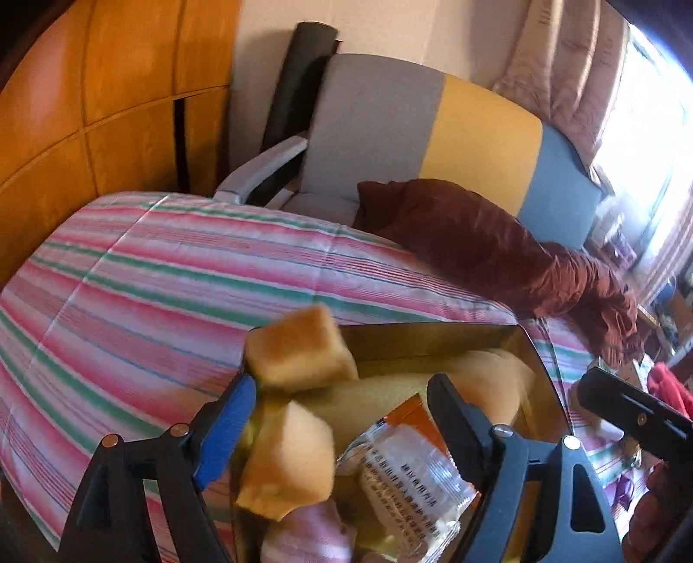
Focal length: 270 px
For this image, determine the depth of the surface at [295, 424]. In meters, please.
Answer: 0.144 m
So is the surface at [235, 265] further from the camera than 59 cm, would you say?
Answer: no
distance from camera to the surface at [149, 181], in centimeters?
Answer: 66.9 cm
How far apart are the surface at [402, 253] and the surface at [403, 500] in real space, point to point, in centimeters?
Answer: 31.7 cm
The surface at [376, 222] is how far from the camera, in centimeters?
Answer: 54.3 cm
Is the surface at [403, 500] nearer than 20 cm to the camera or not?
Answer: yes
